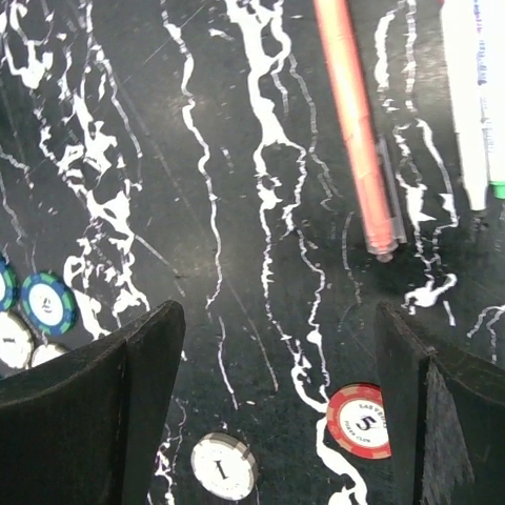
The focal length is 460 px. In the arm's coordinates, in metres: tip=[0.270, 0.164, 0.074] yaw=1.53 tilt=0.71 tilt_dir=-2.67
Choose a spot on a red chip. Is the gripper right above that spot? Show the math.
Red chip: pixel (356, 412)
Going straight down, the gripper lands at: (333, 262)
Error right in the image ≈ 0.013 m
Error up in the image ≈ -0.074 m
Image right, in the arm's axes = (cos(yaw), sin(yaw)) = (cos(1.53), sin(1.53)) = (0.041, 0.999)
Image up, in the arm's axes = (-sin(yaw), cos(yaw)) = (-0.999, 0.041)
Move = error right * image right + error up * image up = 0.013 * (0.041, 0.999) + (-0.074) * (-0.999, 0.041) = (0.074, 0.010) m
Goal = tip + move = (0.270, 0.164) + (0.074, 0.010) = (0.344, 0.174) m
Length of the move = sqrt(0.074^2 + 0.010^2) = 0.075 m
Lined up (within 0.02 m)? 0.075 >= 0.02, so no
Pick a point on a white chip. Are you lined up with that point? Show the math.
White chip: pixel (8, 336)
Going straight down, the gripper lands at: (333, 262)
Error right in the image ≈ -0.221 m
Error up in the image ≈ -0.072 m
Image right, in the arm's axes = (cos(yaw), sin(yaw)) = (cos(1.53), sin(1.53)) = (0.041, 0.999)
Image up, in the arm's axes = (-sin(yaw), cos(yaw)) = (-0.999, 0.041)
Move = error right * image right + error up * image up = -0.221 * (0.041, 0.999) + (-0.072) * (-0.999, 0.041) = (0.063, -0.224) m
Goal = tip + move = (0.270, 0.164) + (0.063, -0.224) = (0.333, -0.060) m
Length of the move = sqrt(0.063^2 + (-0.224)^2) = 0.233 m
Lined up (within 0.02 m)? 0.233 >= 0.02, so no
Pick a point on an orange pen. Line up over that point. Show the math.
Orange pen: pixel (334, 21)
Going straight down, the gripper lands at: (333, 262)
Error right in the image ≈ 0.001 m
Error up in the image ≈ 0.096 m
Image right, in the arm's axes = (cos(yaw), sin(yaw)) = (cos(1.53), sin(1.53)) = (0.041, 0.999)
Image up, in the arm's axes = (-sin(yaw), cos(yaw)) = (-0.999, 0.041)
Move = error right * image right + error up * image up = 0.001 * (0.041, 0.999) + 0.096 * (-0.999, 0.041) = (-0.096, 0.005) m
Goal = tip + move = (0.270, 0.164) + (-0.096, 0.005) = (0.174, 0.169) m
Length of the move = sqrt((-0.096)^2 + 0.005^2) = 0.096 m
Lined up already (within 0.02 m)? 0.096 >= 0.02, so no
